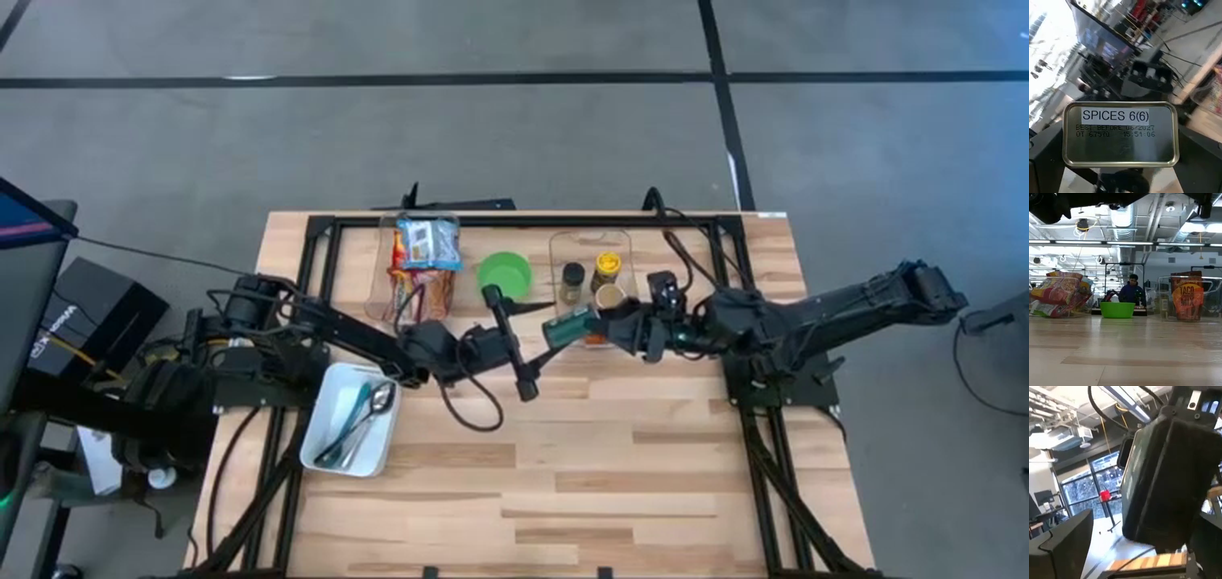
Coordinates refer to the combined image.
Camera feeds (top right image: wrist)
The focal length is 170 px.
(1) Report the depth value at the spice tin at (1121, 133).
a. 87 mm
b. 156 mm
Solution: a
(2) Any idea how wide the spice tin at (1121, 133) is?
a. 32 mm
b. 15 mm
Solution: a
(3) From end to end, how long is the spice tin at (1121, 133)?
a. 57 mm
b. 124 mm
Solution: a
